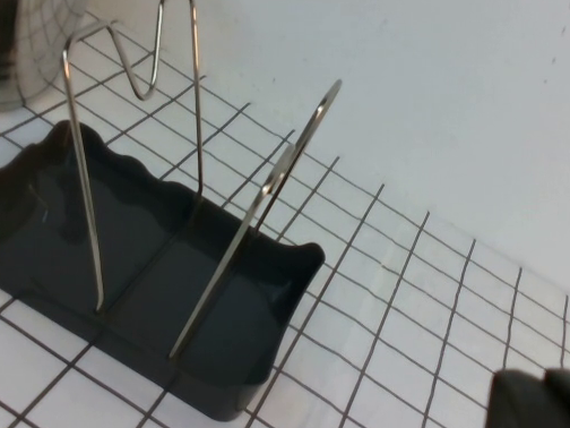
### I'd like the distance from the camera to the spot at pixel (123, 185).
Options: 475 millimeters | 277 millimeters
475 millimeters

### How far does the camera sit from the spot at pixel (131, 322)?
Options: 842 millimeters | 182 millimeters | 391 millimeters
391 millimeters

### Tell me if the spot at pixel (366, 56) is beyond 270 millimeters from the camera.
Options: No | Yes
Yes

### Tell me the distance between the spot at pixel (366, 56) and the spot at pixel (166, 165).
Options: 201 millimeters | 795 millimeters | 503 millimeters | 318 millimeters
201 millimeters

